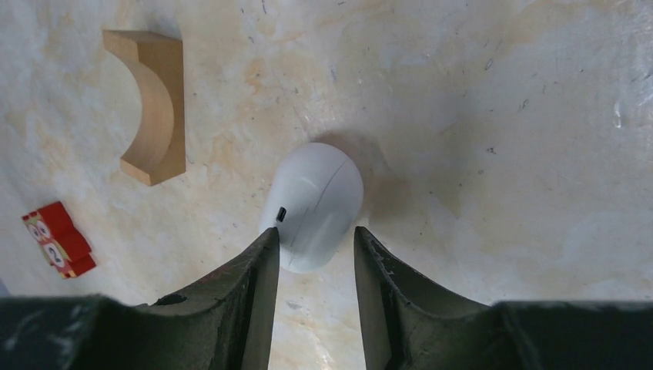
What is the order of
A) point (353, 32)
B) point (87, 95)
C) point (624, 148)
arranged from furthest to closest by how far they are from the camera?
point (87, 95) → point (353, 32) → point (624, 148)

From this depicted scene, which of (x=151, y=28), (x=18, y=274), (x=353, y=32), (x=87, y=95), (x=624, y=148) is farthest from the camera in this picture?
(x=18, y=274)

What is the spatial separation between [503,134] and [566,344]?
0.320 ft

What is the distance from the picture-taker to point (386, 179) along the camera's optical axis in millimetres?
142

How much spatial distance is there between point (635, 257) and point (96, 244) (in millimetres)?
366

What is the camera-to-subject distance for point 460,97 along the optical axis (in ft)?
0.382

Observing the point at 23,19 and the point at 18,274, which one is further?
the point at 18,274

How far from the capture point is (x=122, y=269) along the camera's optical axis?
0.293 metres

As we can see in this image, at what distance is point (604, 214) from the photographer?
0.360ft

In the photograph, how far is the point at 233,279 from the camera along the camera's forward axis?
0.086 meters

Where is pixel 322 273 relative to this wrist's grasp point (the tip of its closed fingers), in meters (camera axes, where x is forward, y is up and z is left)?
(0.031, -0.026, -0.002)

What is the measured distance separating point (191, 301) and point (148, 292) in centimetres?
25.9

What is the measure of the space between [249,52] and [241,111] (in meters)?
0.028

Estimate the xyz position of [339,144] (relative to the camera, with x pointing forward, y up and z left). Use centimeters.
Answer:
(14.5, 1.9, -0.6)

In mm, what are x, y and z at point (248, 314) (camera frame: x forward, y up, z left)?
(79, -30, 19)

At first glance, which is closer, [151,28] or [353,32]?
[353,32]

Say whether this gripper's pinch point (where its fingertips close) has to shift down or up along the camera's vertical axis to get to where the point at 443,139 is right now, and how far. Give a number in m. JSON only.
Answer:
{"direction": "up", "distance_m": 0.039}

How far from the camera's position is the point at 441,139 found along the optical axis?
0.125 m

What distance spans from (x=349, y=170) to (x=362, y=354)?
0.117 metres

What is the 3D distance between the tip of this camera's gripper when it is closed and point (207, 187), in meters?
0.085

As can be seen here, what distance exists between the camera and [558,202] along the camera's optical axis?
11.5 cm

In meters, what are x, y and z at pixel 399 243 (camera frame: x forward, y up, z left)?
(0.151, -0.025, -0.033)

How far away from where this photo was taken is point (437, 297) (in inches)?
2.93

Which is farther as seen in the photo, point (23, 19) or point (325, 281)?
point (23, 19)

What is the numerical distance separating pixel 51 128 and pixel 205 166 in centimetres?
16.2

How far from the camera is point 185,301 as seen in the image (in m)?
0.070

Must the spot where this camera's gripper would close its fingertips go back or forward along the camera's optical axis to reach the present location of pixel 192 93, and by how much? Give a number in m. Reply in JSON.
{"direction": "forward", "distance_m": 0.025}
